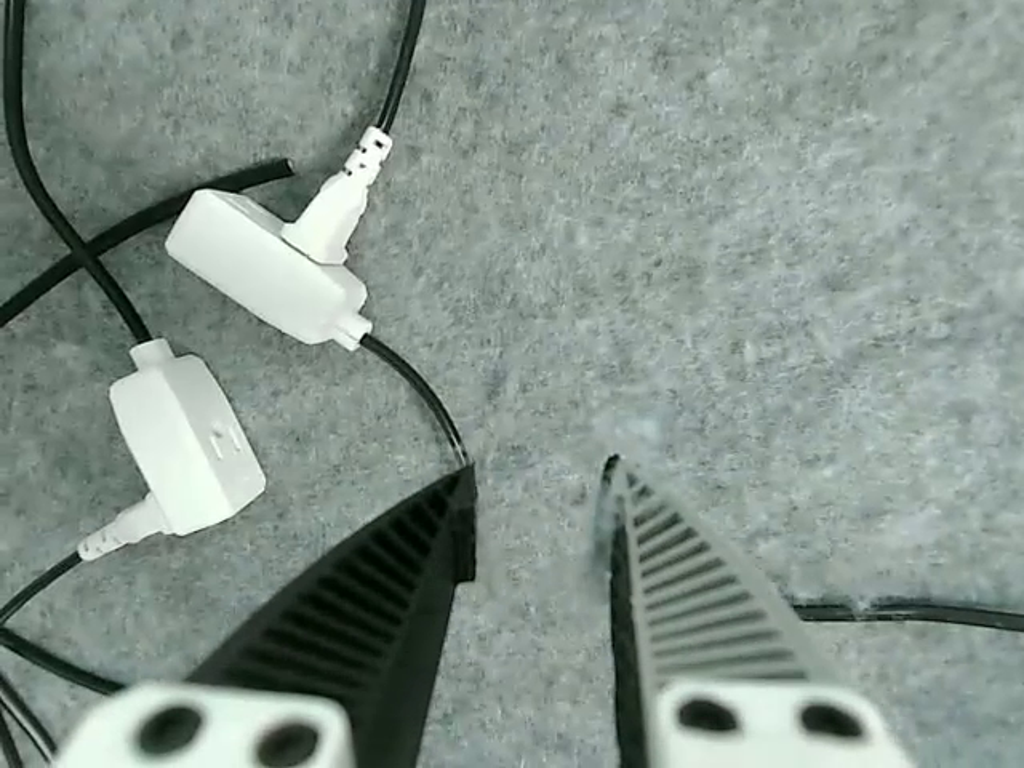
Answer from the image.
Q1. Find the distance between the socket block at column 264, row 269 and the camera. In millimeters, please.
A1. about 188 millimeters

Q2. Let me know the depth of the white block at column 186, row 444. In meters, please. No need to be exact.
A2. about 0.20 meters

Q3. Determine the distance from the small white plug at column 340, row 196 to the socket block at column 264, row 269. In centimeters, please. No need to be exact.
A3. about 3 centimeters

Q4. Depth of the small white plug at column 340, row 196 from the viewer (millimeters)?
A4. about 191 millimeters

